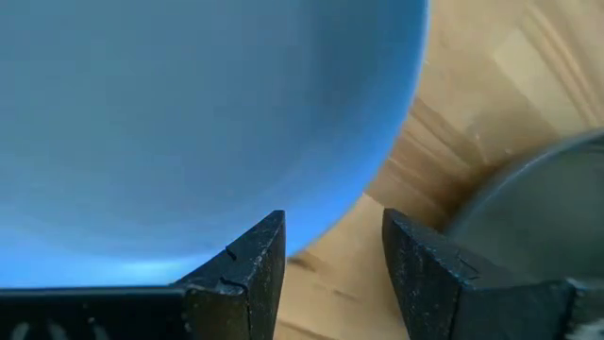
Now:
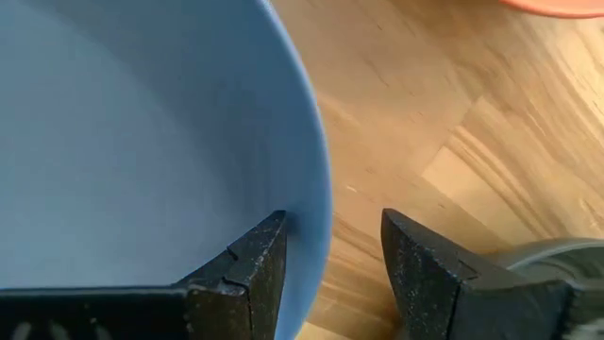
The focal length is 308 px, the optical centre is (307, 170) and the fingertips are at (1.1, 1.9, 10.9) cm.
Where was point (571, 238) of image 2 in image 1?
out of view
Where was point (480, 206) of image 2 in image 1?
[543, 96]
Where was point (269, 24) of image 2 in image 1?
out of view
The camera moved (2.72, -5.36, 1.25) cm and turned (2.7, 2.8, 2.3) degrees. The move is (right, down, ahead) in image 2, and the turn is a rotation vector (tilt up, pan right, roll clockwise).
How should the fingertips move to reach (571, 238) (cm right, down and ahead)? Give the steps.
In image 1: out of view, so can't triangulate
Estimated depth ~ 16.1 cm
Right of the camera ~ 14.0 cm
Down from the camera ~ 3.6 cm
From the fingertips = (right, down, depth) - fingertips = (14.0, 3.6, 16.1) - (1.1, 1.9, 10.9) = (12.9, 1.7, 5.2) cm
If I closed now, would that point be between the fingertips? no
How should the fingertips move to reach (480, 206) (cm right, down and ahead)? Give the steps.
In image 1: (543, 96)
Lens distortion: small
With the camera's turn undone = (543, 96) rotated by (-2.7, -2.8, -2.3) degrees = (515, 105)
Shift in y = 105 - 206 = -101 px
Pixels from centre = 105 - 170 = -65 px
Depth = (focal length * move down - pixels from centre * move ahead) / shift = (308 * (-5.36) - (-65) * 1.25) / (-101) = (-1650.88 - (-81.25)) / (-101) = -1569.63 / (-101) = 15.5 cm
Right of the camera = (x - centre x) * depth / focal length = (480 - 307) * 15.5 / 308 = 8.7 cm
Down from the camera = (y - centre y) * depth / focal length = (206 - 170) * 15.5 / 308 = 1.8 cm
From the fingertips = (right, down, depth) - fingertips = (8.7, 1.8, 15.5) - (1.1, 1.9, 10.9) = (7.6, -0.1, 4.6) cm
If I closed now, would that point be between the fingertips? no
